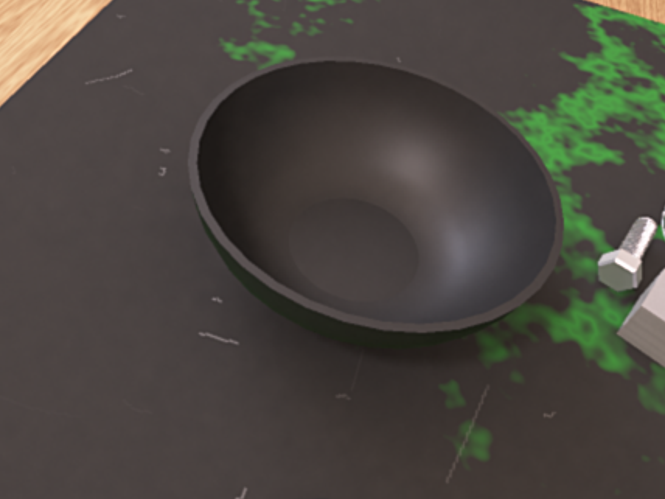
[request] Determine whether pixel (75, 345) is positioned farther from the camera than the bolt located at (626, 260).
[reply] nope
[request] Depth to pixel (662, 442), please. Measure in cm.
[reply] 26.1 cm
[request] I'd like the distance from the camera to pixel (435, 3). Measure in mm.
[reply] 435 mm
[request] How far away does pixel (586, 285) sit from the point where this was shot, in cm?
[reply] 30.3 cm
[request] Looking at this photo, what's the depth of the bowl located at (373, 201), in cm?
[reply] 30.5 cm
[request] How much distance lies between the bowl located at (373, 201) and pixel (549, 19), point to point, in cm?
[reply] 22.9 cm
